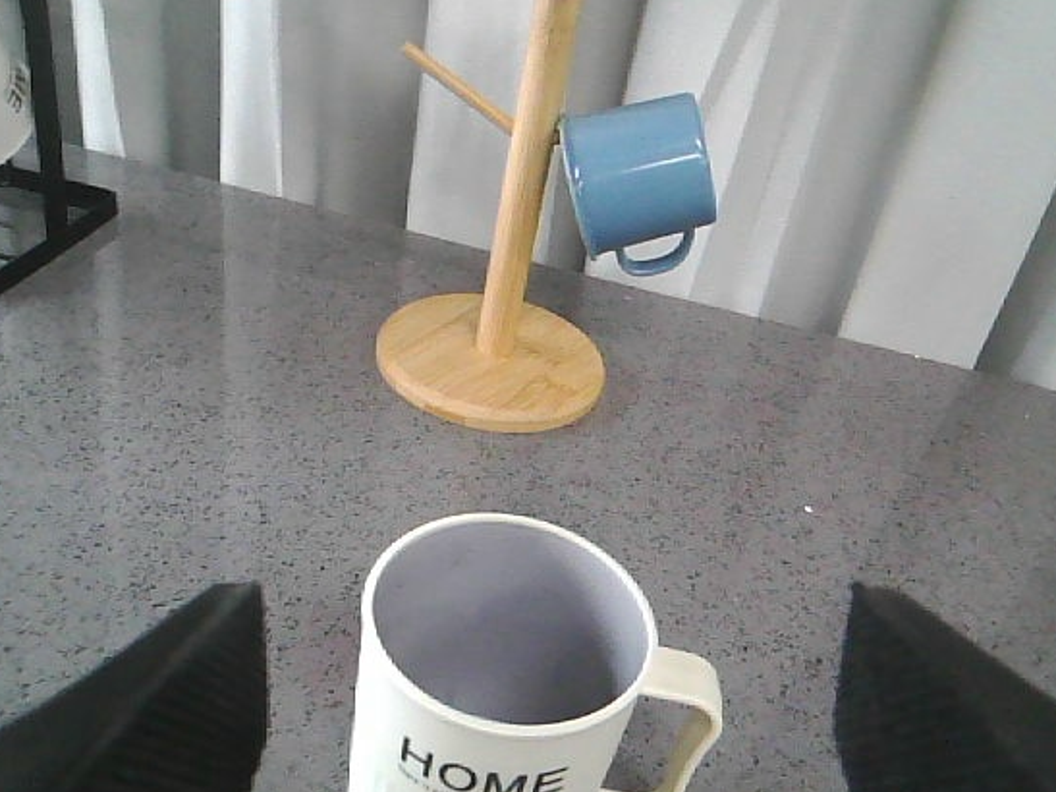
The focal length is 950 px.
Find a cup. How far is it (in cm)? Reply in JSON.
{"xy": [510, 657], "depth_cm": 33.1}
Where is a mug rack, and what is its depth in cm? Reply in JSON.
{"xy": [489, 360], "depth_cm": 53.2}
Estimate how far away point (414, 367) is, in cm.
51.2
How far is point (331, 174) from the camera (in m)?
0.687
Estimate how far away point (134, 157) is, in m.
0.687
